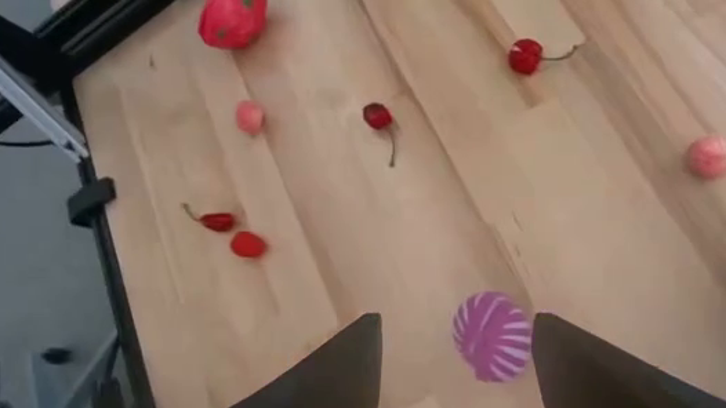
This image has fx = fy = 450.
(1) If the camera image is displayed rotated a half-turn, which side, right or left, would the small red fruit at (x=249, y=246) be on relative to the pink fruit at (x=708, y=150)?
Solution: right
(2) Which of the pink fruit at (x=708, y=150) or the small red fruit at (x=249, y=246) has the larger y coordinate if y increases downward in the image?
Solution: the small red fruit
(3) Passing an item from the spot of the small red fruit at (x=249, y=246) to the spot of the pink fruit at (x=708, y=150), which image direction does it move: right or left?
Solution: right
